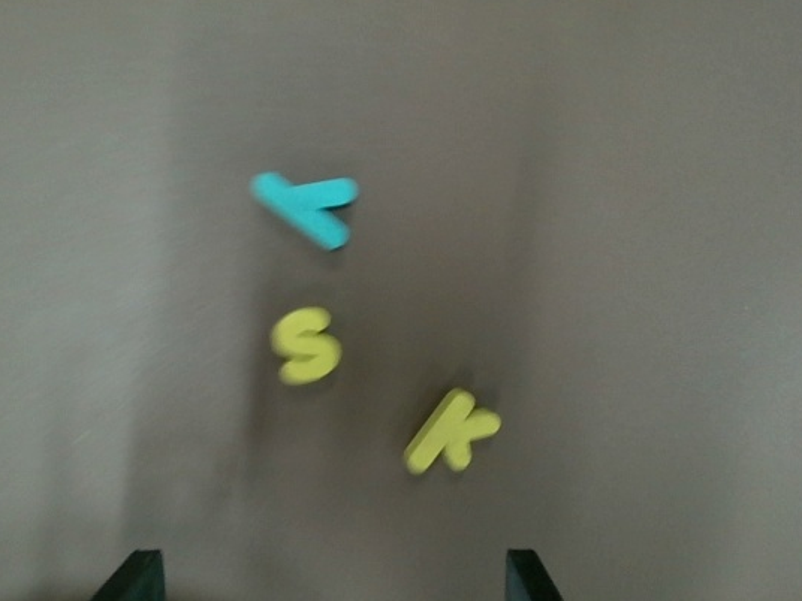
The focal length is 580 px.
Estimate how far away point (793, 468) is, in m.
0.250
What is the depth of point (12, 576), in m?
0.193
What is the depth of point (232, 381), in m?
0.201
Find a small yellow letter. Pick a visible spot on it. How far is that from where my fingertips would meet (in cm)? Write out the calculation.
Where the fingertips would meet: pixel (336, 563), depth ≈ 16.4 cm
Small yellow letter: pixel (313, 353), depth ≈ 20.2 cm
Forward = object depth - fingertip depth = 20.2 - 16.4 = 3.8 cm
Right of the fingertips ≈ -1.0 cm
Down from the fingertips ≈ -5.9 cm
Straight-line distance = √(forward² + right² + down²) = √(3.8² + (-1.0)² + (-5.9)²) = 7.1 cm
